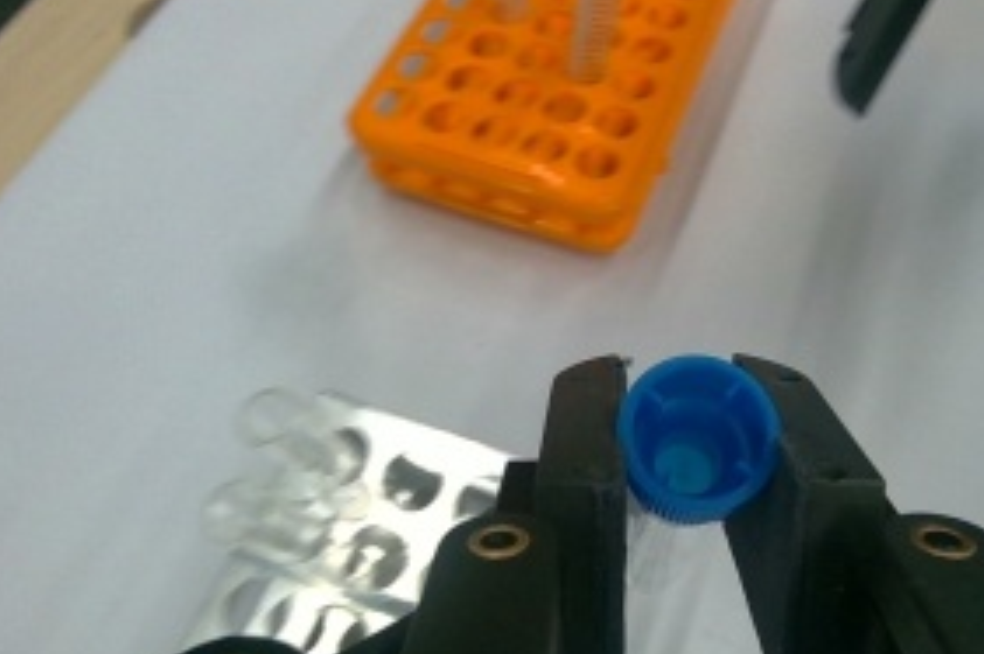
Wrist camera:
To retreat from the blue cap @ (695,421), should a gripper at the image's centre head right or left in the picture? left
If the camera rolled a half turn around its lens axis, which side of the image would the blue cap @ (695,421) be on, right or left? left
